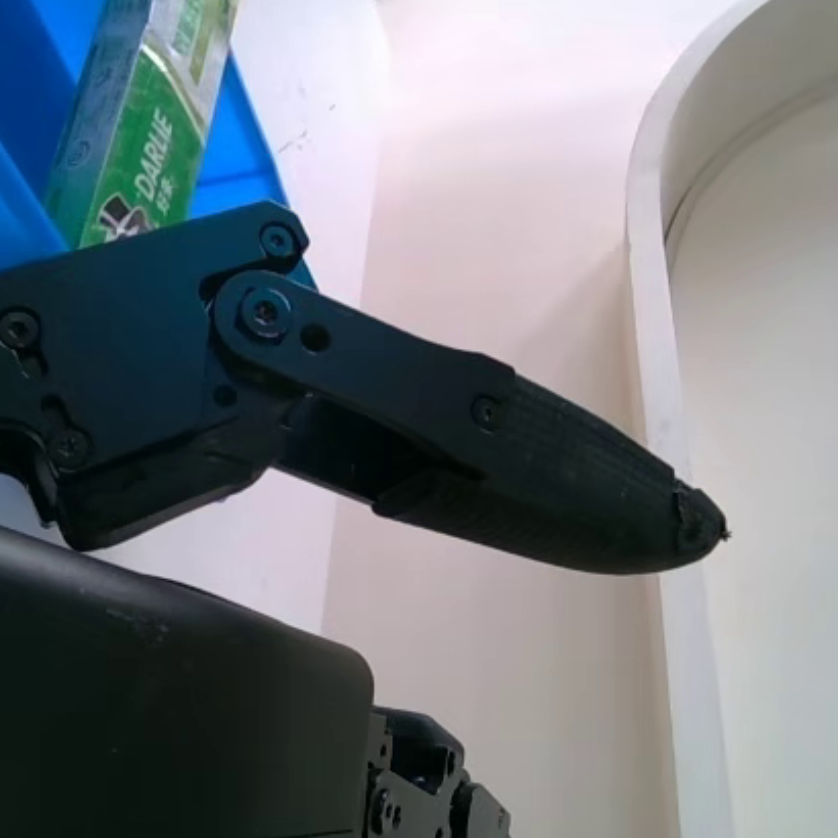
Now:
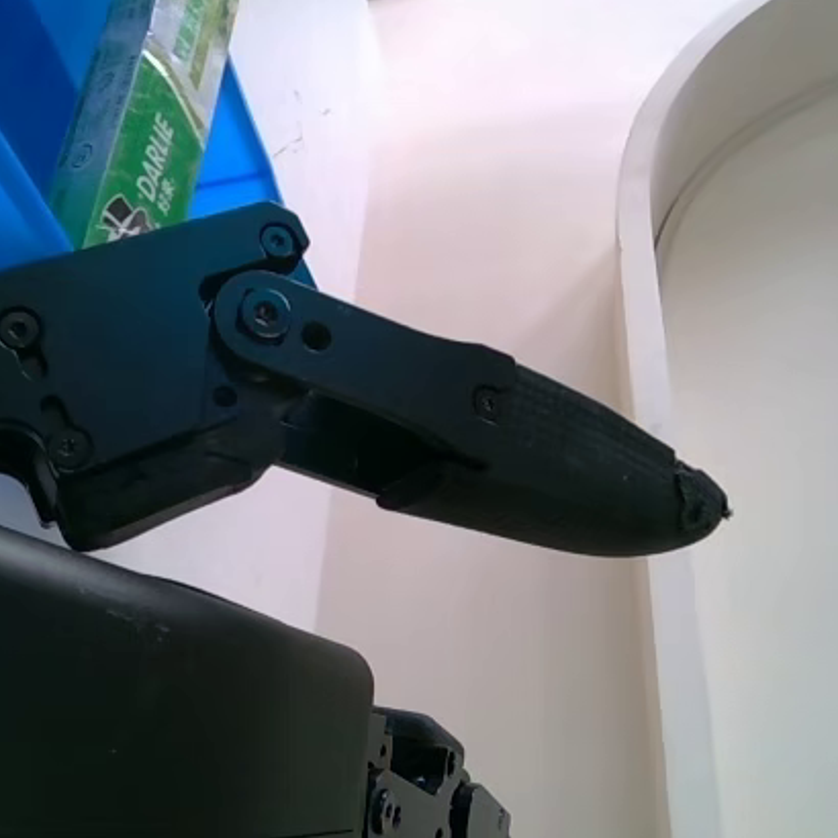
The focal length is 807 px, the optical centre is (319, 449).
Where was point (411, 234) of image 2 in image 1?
[418, 230]
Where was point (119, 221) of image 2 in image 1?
[116, 221]
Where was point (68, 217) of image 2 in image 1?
[64, 217]
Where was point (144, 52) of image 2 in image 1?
[142, 46]
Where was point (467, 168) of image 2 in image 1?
[473, 164]
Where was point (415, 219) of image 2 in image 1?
[422, 215]
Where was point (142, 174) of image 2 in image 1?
[140, 172]
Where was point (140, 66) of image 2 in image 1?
[138, 61]
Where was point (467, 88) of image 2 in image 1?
[474, 83]
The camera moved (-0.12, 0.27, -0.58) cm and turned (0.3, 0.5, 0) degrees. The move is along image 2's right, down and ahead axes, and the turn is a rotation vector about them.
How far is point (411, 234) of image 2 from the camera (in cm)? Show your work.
In image 1: (418, 230)
Lens distortion: small
With the camera's turn undone = (418, 230) rotated by (-0.3, -0.5, 0) degrees = (411, 235)
Shift in y = 235 - 234 = 1 px, too small to triangulate
Estimated depth ~ 102.4 cm
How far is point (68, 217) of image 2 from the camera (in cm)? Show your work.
In image 1: (64, 217)
Lens distortion: small
With the camera's turn undone = (64, 217) rotated by (-0.3, -0.5, 0) degrees = (57, 221)
Shift in x = 57 - 68 = -11 px
Pixels from centre = 57 - 319 = -262 px
Depth = (focal length * move right - pixels from centre * move ahead) / shift = (807 * (-0.12) - (-262) * (-0.58)) / (-11) = (-96.84 - 151.96) / (-11) = -248.8 / (-11) = 22.6 cm
